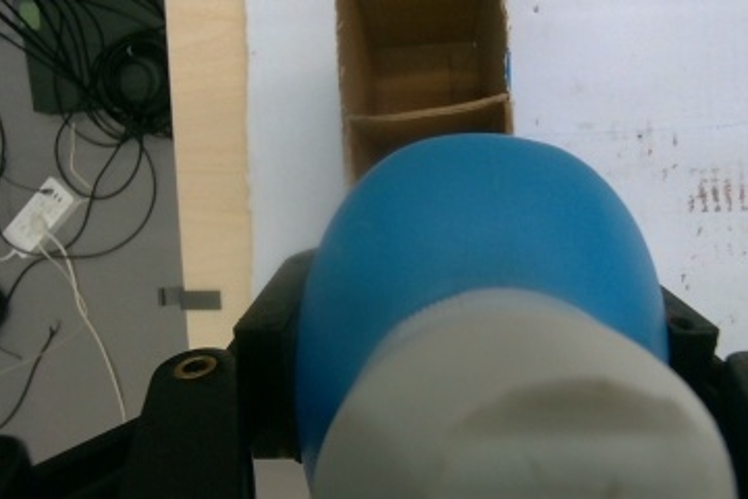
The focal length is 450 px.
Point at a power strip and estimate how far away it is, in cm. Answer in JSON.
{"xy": [42, 208], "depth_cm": 117.1}
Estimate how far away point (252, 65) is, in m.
0.439
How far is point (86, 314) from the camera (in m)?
1.189
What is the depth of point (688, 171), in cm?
41.2
